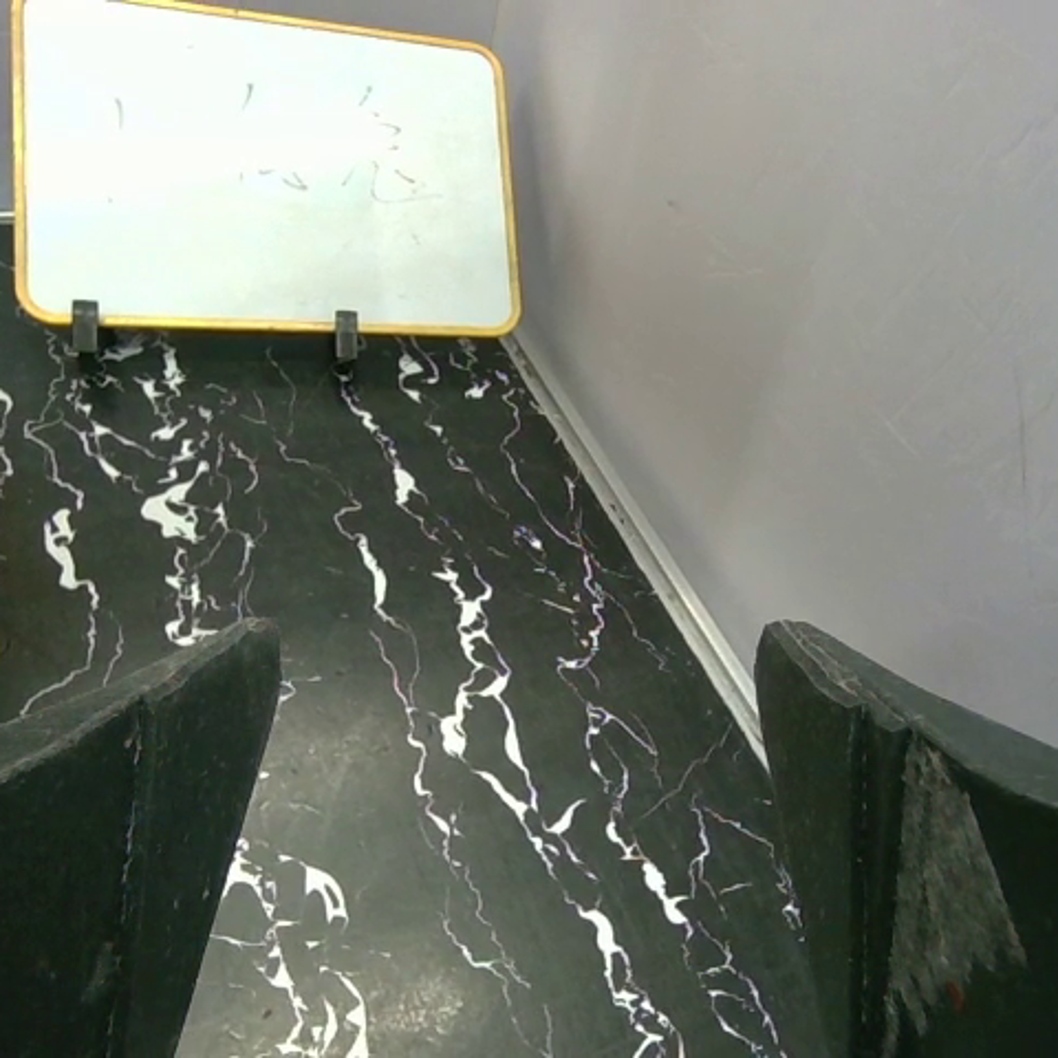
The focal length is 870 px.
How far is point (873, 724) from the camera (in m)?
0.098
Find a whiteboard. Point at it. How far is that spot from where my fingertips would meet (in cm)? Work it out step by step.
Where the fingertips would meet: pixel (516, 635), depth ~ 14.9 cm
Whiteboard: pixel (241, 170), depth ~ 53.5 cm
Forward = object depth - fingertip depth = 53.5 - 14.9 = 38.6 cm
Right of the fingertips ~ -19.2 cm
Down from the fingertips ~ -24.4 cm
Distance = sqrt(forward**2 + right**2 + down**2) = sqrt(38.6**2 + (-19.2)**2 + (-24.4)**2) = 49.5 cm
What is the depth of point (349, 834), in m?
0.365
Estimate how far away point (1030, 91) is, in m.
0.283
